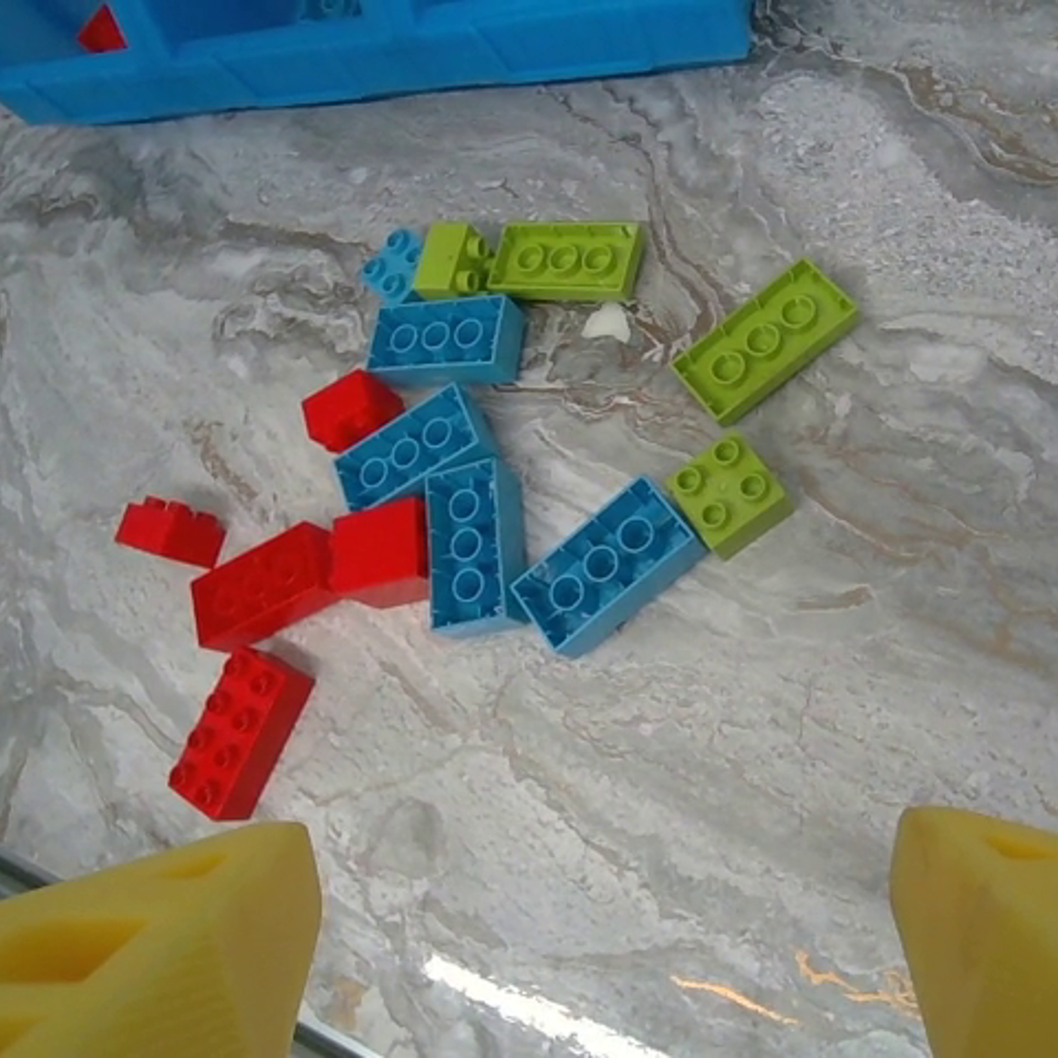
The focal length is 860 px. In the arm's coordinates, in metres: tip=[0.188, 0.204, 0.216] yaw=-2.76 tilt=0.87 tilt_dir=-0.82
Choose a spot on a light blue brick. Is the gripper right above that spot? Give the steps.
Light blue brick: pixel (638, 545)
Going straight down, the gripper lands at: (853, 844)
Gap right in the picture ~ -0.061 m
Gap up in the picture ~ 0.102 m
Picture right, in the arm's axes = (cos(yaw), sin(yaw)) = (cos(-2.76), sin(-2.76)) = (-0.928, -0.372)
Picture up, in the arm's axes = (-sin(yaw), cos(yaw)) = (0.372, -0.928)
Move = gap right * picture right + gap up * picture up = -0.061 * (-0.928, -0.372) + 0.102 * (0.372, -0.928) = (0.095, -0.072) m
Target = tip + move = (0.188, 0.204) + (0.095, -0.072) = (0.283, 0.132) m
Distance to move = sqrt(0.095**2 + (-0.072)**2) = 0.119 m
Lined up (within 0.02 m)? 0.119 >= 0.02, so no
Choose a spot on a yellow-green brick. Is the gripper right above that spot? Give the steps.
Yellow-green brick: pixel (455, 258)
Going straight down, the gripper lands at: (853, 844)
Gap right in the picture ~ -0.128 m
Gap up in the picture ~ 0.230 m
Picture right, in the arm's axes = (cos(yaw), sin(yaw)) = (cos(-2.76), sin(-2.76)) = (-0.928, -0.372)
Picture up, in the arm's axes = (-sin(yaw), cos(yaw)) = (0.372, -0.928)
Move = gap right * picture right + gap up * picture up = -0.128 * (-0.928, -0.372) + 0.230 * (0.372, -0.928) = (0.204, -0.166) m
Target = tip + move = (0.188, 0.204) + (0.204, -0.166) = (0.392, 0.038) m
Distance to move = sqrt(0.204**2 + (-0.166)**2) = 0.263 m
Lined up (within 0.02 m)? 0.263 >= 0.02, so no
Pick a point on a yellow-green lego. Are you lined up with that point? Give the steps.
Yellow-green lego: pixel (783, 329)
Going straight down, the gripper lands at: (853, 844)
Gap right in the picture ~ -0.003 m
Gap up in the picture ~ 0.179 m
Picture right, in the arm's axes = (cos(yaw), sin(yaw)) = (cos(-2.76), sin(-2.76)) = (-0.928, -0.372)
Picture up, in the arm's axes = (-sin(yaw), cos(yaw)) = (0.372, -0.928)
Move = gap right * picture right + gap up * picture up = -0.003 * (-0.928, -0.372) + 0.179 * (0.372, -0.928) = (0.069, -0.165) m
Target = tip + move = (0.188, 0.204) + (0.069, -0.165) = (0.257, 0.039) m
Distance to move = sqrt(0.069**2 + (-0.165)**2) = 0.179 m
Lined up (within 0.02 m)? 0.179 >= 0.02, so no
